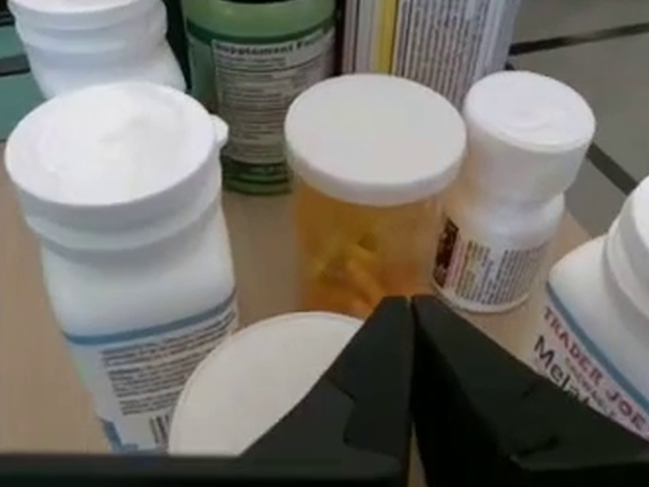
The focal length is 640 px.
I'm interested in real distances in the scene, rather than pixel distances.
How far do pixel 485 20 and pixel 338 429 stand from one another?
16.5 cm

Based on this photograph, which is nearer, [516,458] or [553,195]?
[516,458]

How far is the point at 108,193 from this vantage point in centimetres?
10.8

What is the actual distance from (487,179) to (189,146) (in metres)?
0.087

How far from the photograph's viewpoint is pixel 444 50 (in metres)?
0.198

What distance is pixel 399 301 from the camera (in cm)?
10.4

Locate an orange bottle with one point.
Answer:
(371, 193)

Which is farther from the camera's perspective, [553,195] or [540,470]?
[553,195]

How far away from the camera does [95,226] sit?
0.111m

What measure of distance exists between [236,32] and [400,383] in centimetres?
15.0

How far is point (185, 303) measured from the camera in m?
0.137

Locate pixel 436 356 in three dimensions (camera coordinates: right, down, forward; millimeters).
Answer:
(15, 15, 83)

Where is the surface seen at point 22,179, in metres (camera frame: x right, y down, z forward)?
(-0.051, -0.011, 0.108)

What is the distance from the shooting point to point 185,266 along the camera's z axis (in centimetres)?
13.0

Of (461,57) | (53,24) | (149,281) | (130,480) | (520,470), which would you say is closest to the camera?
(130,480)

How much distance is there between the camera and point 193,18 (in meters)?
0.197

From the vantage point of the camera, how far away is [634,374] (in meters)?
0.121
